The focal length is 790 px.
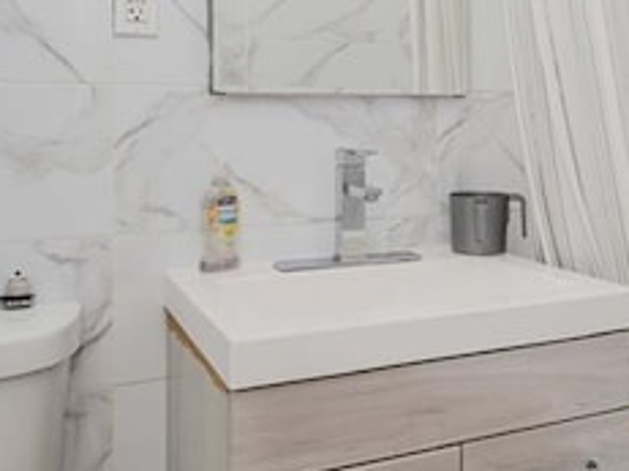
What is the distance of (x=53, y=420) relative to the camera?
52.6 inches

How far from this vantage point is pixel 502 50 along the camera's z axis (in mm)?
1634

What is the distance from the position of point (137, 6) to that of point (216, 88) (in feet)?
0.65

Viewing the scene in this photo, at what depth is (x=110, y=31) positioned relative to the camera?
4.66ft

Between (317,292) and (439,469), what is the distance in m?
0.42

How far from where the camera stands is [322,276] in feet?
4.91

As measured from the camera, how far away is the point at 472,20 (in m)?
1.62

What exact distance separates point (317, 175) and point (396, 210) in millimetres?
187

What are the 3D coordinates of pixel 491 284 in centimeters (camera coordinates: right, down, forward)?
(31, 8, 134)

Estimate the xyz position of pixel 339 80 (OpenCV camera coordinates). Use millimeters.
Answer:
(52, -308, 1537)

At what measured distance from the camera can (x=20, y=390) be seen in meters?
1.28

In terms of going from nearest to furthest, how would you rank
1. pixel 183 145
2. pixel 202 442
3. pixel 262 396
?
1. pixel 262 396
2. pixel 202 442
3. pixel 183 145

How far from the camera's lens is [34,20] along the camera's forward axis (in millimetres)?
1383

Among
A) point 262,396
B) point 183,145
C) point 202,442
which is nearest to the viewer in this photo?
point 262,396

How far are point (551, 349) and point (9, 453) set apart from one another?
791 mm

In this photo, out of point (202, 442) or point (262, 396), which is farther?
point (202, 442)

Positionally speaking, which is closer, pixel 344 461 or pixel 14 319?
pixel 344 461

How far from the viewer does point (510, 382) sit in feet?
3.71

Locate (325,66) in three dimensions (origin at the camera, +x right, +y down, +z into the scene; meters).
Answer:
(0.03, -0.33, 1.53)

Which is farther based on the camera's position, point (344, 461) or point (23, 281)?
point (23, 281)

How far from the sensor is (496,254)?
1600 millimetres

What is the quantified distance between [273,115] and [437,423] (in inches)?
27.0

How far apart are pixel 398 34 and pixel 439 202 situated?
0.37 metres
